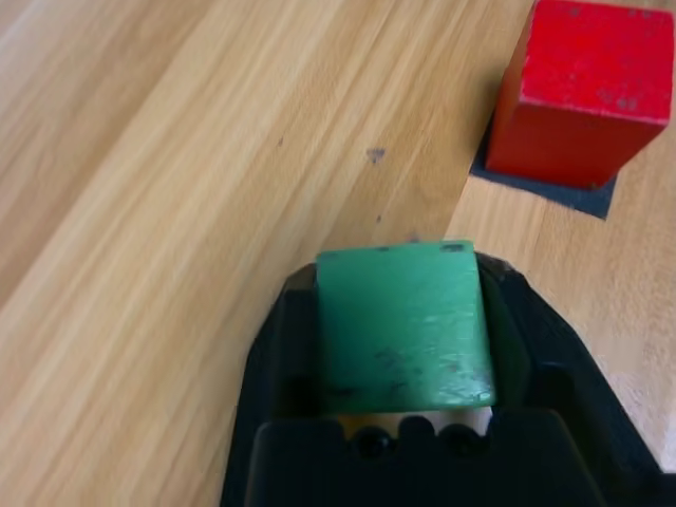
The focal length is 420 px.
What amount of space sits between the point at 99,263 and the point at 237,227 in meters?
0.052

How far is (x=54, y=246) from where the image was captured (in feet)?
0.508

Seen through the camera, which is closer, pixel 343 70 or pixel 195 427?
pixel 195 427

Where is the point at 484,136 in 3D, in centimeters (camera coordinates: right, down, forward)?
(5.6, -4.6, 16.1)

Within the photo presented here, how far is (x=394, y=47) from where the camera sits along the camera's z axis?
0.180 m

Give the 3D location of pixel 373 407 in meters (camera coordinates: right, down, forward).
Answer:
(0.009, 0.037, 0.102)

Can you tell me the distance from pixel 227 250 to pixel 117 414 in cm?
6.4

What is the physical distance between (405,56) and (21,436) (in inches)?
7.83

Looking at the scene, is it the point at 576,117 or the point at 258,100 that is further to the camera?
the point at 258,100

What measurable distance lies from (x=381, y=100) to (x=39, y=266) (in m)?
0.146

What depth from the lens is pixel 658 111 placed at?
117mm

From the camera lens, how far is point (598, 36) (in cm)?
12.6

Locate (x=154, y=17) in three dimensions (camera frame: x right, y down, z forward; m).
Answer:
(-0.085, -0.111, 0.193)

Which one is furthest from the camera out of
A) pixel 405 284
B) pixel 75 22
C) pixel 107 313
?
pixel 75 22

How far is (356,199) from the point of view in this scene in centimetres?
15.5

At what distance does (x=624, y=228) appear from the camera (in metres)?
0.147

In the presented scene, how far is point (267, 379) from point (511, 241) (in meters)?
0.101

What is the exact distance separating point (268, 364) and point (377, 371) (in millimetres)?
29

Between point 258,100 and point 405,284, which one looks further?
point 258,100

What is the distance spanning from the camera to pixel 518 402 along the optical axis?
8.7cm

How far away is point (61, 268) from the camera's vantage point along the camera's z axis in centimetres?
15.1

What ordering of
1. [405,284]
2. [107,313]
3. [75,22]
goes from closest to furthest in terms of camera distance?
[405,284] → [107,313] → [75,22]

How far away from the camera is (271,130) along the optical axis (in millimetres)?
168
